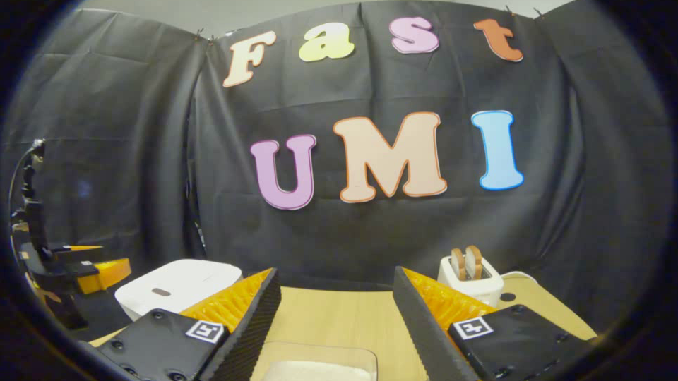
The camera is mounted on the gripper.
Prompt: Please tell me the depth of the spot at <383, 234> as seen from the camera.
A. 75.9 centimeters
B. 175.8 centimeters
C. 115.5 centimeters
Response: A. 75.9 centimeters

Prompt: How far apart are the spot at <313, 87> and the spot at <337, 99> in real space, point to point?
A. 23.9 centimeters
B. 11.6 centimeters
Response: B. 11.6 centimeters

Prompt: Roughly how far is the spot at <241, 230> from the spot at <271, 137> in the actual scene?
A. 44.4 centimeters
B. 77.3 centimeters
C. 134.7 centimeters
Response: A. 44.4 centimeters

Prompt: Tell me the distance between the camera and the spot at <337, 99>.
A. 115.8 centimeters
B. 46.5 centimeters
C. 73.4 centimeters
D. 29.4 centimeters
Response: C. 73.4 centimeters

